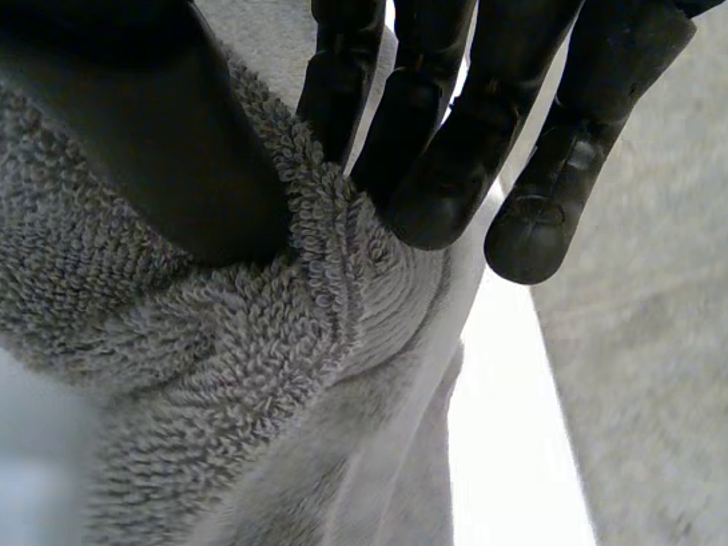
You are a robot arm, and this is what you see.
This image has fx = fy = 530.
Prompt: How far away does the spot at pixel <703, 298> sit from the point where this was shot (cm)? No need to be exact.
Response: about 47 centimetres

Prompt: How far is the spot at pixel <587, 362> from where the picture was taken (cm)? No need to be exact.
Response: about 53 centimetres

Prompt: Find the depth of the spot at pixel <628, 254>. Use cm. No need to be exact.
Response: about 53 centimetres

